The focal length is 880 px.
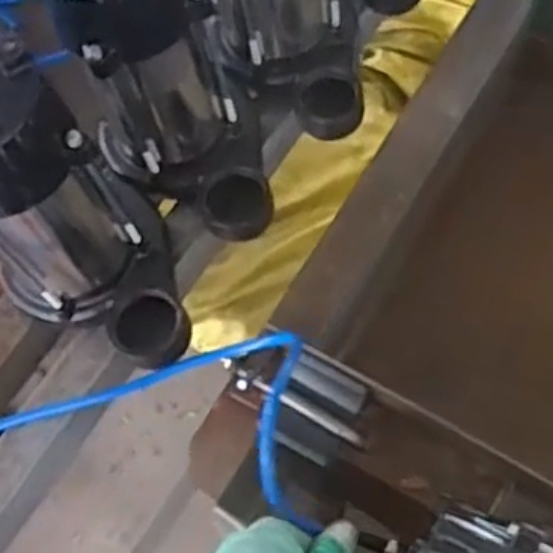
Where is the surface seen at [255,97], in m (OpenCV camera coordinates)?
(-0.017, -0.150, 0.735)

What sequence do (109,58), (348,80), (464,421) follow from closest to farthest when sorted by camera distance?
(109,58) → (348,80) → (464,421)

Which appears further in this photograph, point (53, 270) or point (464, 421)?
point (464, 421)

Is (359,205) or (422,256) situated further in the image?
(422,256)

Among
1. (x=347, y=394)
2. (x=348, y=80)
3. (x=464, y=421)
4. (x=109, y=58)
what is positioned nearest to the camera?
(x=109, y=58)

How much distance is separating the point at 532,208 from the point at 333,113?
265mm

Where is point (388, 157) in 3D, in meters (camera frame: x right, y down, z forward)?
(0.089, -0.095, 0.698)

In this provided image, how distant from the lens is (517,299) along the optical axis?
84.9 cm

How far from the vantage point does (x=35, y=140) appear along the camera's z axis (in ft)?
1.608

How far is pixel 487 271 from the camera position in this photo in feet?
2.801

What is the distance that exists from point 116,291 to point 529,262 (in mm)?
417

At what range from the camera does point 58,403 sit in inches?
25.86

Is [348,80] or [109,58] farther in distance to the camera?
[348,80]

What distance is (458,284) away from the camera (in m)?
0.853

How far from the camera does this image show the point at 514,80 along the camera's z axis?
83.9cm

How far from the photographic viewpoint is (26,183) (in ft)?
1.651

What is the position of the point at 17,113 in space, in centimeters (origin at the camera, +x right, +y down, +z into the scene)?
(-13.7, -8.7, 48.0)

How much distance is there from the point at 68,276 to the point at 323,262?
0.616 ft

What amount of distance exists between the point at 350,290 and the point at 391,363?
0.177 meters

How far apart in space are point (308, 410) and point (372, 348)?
9.68 inches

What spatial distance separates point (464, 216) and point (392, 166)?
0.185m

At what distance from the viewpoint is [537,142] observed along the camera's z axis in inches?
33.27

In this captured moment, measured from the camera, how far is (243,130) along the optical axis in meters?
0.694
